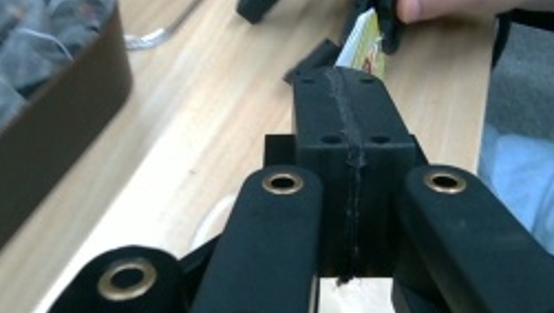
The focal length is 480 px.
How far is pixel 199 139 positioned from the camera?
11.64 inches

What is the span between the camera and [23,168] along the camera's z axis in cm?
23.6

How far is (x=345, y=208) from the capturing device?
90 mm

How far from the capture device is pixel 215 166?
285 mm

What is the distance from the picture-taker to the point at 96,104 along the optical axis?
0.272 meters

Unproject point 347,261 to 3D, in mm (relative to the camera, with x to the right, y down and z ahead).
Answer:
(14, 20, 93)

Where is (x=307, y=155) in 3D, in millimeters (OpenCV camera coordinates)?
(6, 0, 88)

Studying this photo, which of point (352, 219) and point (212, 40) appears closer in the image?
point (352, 219)

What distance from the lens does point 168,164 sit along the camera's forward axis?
28.3 centimetres

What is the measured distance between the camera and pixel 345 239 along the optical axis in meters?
0.092

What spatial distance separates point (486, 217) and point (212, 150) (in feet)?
0.763

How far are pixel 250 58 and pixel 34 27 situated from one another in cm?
14.1

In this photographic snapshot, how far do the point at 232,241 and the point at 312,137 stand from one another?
3.2 cm

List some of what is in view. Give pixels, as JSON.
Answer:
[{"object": "packet", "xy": [365, 45]}]

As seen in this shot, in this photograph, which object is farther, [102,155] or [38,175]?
[102,155]

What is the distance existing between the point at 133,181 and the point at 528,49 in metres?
1.359

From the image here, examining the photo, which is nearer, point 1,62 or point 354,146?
point 354,146

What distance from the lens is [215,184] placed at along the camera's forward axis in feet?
0.911
